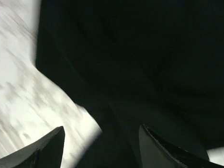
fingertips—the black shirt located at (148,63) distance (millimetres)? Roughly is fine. 120mm.
